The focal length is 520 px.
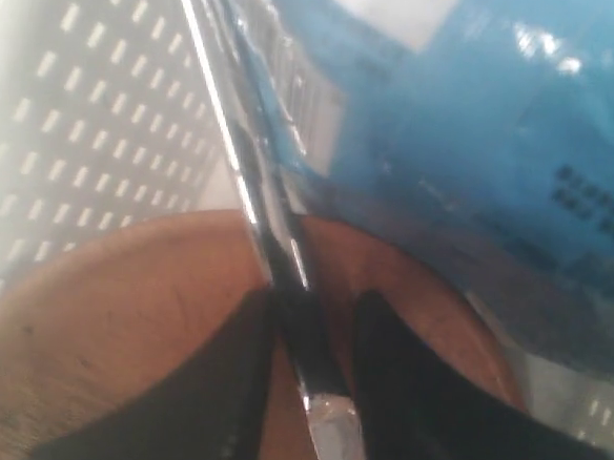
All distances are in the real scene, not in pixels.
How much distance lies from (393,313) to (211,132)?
0.264 ft

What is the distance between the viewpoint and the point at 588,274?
0.07m

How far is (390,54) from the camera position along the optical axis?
0.06m

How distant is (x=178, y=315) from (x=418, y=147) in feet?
0.22

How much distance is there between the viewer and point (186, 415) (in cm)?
6.8

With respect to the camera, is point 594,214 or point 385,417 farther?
point 385,417

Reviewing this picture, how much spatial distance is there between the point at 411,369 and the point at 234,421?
2.8 centimetres

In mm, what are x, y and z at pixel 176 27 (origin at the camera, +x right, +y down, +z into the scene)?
(-30, -47, 118)

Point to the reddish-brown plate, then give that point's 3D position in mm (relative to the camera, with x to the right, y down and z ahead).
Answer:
(119, 318), at (-38, 18, 109)

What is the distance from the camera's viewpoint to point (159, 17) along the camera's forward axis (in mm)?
112

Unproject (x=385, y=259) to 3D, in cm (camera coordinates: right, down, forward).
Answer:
(1.7, 0.7, 11.4)

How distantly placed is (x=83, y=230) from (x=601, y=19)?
0.12 metres

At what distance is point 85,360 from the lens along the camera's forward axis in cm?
10.9

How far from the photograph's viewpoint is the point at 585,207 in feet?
0.20

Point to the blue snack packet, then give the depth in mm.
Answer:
[485,128], 60 mm

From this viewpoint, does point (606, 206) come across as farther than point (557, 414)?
No

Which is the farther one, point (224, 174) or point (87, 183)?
point (224, 174)

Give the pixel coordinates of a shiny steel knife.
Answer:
(238, 128)

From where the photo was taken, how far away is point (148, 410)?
2.74 inches

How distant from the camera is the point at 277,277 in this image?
0.374 ft
